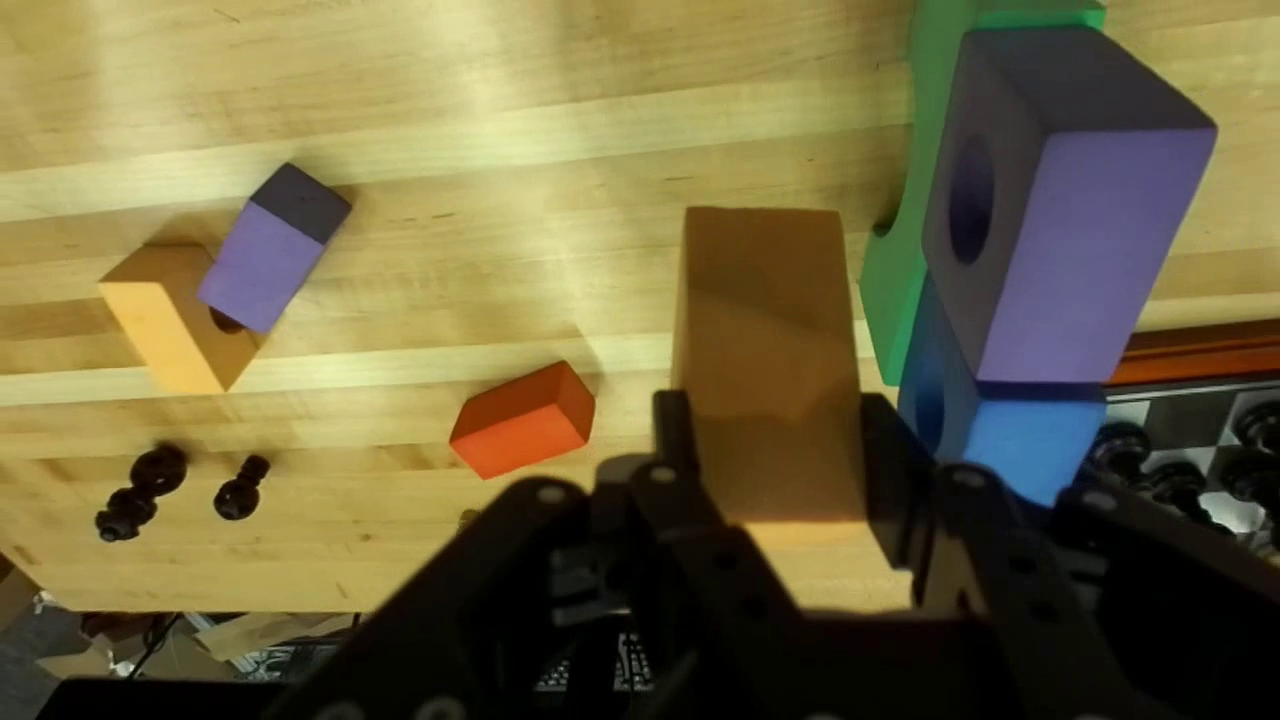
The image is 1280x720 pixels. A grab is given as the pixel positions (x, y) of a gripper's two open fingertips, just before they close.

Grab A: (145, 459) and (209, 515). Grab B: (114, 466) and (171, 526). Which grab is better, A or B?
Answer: B

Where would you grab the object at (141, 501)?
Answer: [[82, 476], [191, 515]]

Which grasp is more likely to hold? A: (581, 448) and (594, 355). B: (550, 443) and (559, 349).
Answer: B

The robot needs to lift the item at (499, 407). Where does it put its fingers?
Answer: [[452, 401], [595, 425]]

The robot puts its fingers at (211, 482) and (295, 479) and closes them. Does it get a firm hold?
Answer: Yes

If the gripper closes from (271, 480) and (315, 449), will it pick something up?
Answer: No

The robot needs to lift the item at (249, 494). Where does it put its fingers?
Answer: [[219, 469], [281, 484]]

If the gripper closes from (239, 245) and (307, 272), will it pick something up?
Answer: No

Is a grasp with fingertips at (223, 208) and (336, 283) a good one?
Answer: Yes

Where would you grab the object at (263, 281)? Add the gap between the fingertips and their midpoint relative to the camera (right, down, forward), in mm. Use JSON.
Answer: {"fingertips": [[229, 204], [338, 274]], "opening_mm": 60, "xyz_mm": [-181, -61, 375]}

